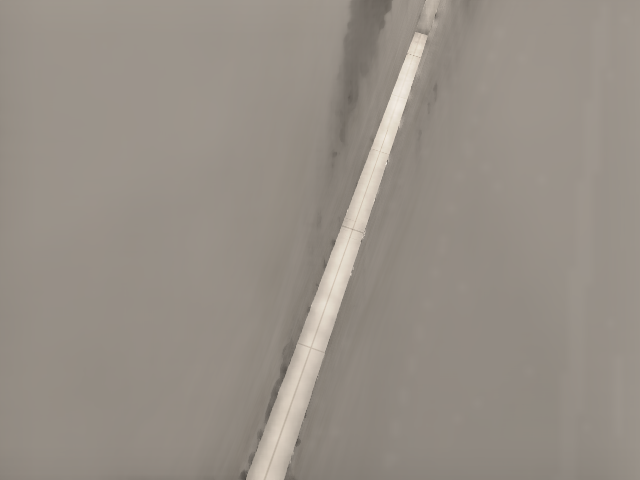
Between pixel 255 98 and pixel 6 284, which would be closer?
pixel 6 284

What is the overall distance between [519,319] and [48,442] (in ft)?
0.431

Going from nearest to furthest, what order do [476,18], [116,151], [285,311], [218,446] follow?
[116,151] < [476,18] < [218,446] < [285,311]

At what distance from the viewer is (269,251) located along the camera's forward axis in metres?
0.398

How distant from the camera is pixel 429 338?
0.164 meters

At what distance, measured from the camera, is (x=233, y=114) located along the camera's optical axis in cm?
19.4

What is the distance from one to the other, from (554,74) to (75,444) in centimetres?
18.2

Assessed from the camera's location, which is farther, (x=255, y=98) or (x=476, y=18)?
(x=476, y=18)

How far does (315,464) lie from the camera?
45.2cm

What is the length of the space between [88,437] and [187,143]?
106 mm

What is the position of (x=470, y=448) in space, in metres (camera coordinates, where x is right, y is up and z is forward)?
(0.031, -0.043, 0.096)

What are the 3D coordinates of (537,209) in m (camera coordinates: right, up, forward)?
(0.048, 0.007, 0.104)

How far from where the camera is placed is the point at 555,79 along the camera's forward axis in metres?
0.123

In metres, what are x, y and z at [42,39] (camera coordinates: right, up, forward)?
(-0.049, 0.035, 0.083)

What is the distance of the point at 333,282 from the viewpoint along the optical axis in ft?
5.817

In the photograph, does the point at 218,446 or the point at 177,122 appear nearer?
the point at 177,122

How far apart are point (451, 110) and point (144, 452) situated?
0.287 metres

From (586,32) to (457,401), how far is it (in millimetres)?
94

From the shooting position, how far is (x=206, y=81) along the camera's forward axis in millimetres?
157

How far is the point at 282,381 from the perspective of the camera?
1.473 meters

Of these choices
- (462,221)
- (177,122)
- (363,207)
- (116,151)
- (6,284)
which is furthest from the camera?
(363,207)

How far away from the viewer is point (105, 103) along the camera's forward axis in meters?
0.107

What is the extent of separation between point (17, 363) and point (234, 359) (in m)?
0.311
